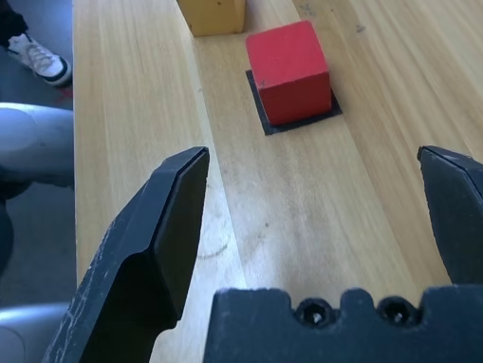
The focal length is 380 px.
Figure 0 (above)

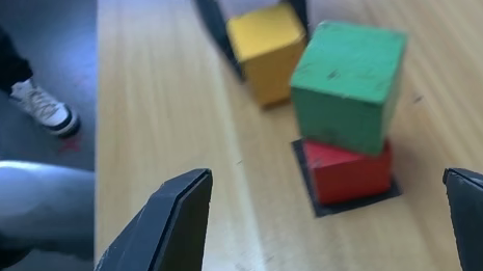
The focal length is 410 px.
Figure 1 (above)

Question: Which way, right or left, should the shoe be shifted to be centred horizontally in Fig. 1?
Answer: right

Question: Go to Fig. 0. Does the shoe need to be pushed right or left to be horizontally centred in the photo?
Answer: right

